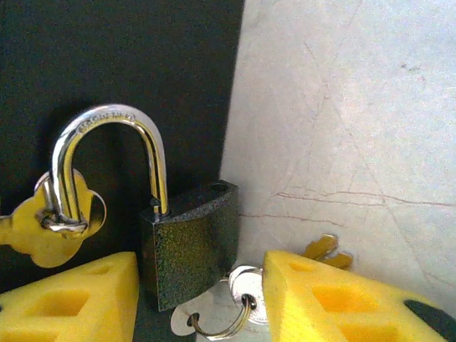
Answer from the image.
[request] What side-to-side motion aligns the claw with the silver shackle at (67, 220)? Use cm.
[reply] 3.0 cm to the left
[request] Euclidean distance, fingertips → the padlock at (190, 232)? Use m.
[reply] 0.012 m
